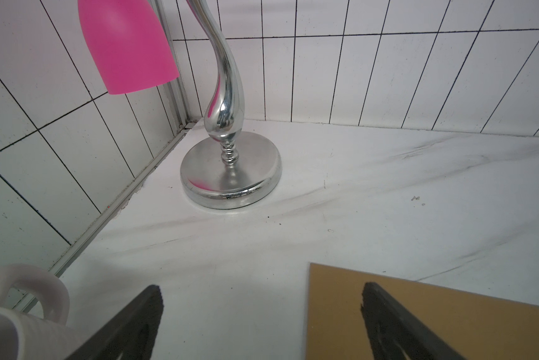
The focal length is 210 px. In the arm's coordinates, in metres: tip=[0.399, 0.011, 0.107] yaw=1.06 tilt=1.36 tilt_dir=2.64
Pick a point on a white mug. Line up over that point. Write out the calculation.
White mug: pixel (34, 334)
Going straight down, the gripper lands at: (260, 355)
Gap right in the image ≈ -0.122 m
Gap up in the image ≈ -0.004 m
Image right, in the arm's axes = (cos(yaw), sin(yaw)) = (cos(1.06), sin(1.06)) = (0.489, 0.872)
Image up, in the arm's axes = (-sin(yaw), cos(yaw)) = (-0.872, 0.489)
Move = gap right × image right + gap up × image up = -0.122 × (0.489, 0.872) + (-0.004) × (-0.872, 0.489) = (-0.056, -0.108) m
Target = tip + move = (0.399, 0.011) + (-0.056, -0.108) = (0.343, -0.097) m
Length of the move = √((-0.056)² + (-0.108)²) = 0.122 m
Lined up already (within 0.02 m)? 0.122 ≥ 0.02, so no
